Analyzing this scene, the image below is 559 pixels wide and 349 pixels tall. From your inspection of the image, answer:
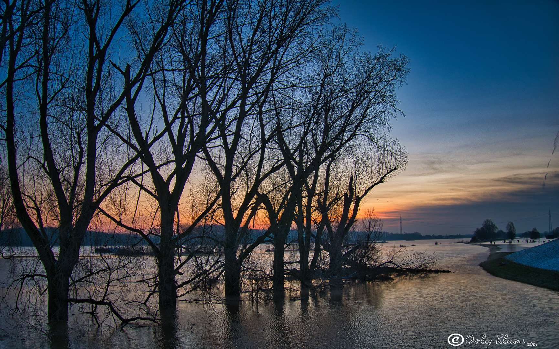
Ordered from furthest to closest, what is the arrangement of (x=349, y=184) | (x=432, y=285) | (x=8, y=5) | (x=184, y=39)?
(x=349, y=184) > (x=432, y=285) > (x=184, y=39) > (x=8, y=5)

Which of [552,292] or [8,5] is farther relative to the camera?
[552,292]

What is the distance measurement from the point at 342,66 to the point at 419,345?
42.5 ft

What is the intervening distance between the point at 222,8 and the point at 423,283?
16300 millimetres

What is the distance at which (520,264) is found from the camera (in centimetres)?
2383

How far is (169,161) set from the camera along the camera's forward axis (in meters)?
11.3

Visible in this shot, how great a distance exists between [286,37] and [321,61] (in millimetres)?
3691

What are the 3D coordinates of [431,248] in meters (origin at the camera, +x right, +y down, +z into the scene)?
(27.26, 13.39, 60.75)

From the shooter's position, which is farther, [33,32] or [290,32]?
[290,32]

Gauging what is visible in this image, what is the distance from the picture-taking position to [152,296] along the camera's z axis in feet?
46.5

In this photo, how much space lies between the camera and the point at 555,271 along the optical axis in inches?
745

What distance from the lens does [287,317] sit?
10.8 metres

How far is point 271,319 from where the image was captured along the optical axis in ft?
34.5

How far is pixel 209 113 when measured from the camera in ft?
36.6

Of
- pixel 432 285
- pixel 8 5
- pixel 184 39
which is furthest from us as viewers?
pixel 432 285

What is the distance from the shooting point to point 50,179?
9.48 meters

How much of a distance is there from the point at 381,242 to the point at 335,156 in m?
8.85

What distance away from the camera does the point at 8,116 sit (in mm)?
9094

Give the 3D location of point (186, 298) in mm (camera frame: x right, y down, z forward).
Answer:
(-3876, 5139, 14055)

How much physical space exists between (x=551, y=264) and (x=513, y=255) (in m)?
10.8

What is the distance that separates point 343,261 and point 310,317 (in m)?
9.89

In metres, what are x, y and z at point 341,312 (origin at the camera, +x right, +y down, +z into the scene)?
(2.10, 4.64, 11.39)
